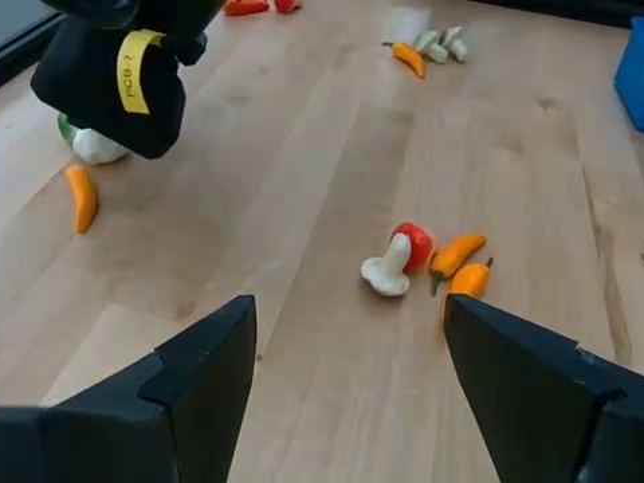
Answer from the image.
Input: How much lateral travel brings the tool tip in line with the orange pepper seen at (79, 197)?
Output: Left by 0.16 m.
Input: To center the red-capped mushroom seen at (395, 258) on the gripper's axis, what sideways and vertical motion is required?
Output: Right by 0.04 m / down by 0.04 m.
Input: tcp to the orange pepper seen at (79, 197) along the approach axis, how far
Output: 0.18 m.
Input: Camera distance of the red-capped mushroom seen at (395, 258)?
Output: 0.25 m.
